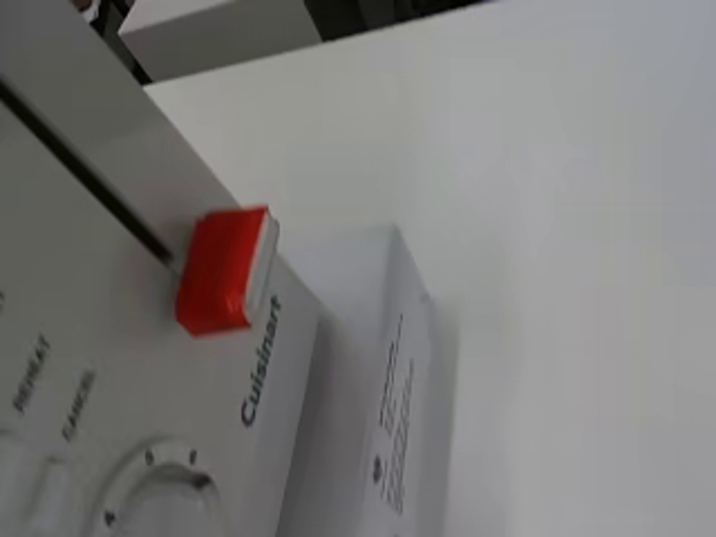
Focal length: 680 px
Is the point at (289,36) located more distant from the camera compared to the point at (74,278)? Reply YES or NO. YES
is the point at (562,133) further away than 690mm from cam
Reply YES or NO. NO
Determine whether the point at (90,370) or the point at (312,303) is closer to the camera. point at (90,370)
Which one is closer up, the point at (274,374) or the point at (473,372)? point at (274,374)
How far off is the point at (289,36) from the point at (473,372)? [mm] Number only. 1078
